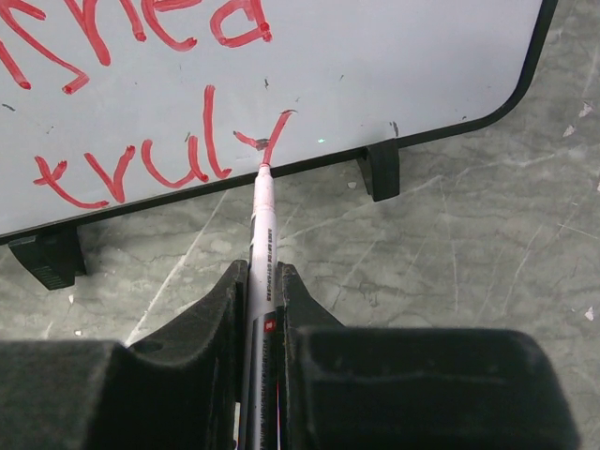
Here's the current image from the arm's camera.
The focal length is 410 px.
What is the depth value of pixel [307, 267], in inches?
Around 8.1 inches
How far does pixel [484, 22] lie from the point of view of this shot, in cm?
Around 14.9 centimetres
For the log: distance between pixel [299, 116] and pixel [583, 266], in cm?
Around 16.4 centimetres
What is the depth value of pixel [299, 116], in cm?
Around 16.4 centimetres
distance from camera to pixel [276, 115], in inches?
Around 6.4 inches
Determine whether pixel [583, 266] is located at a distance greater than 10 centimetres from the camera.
Yep
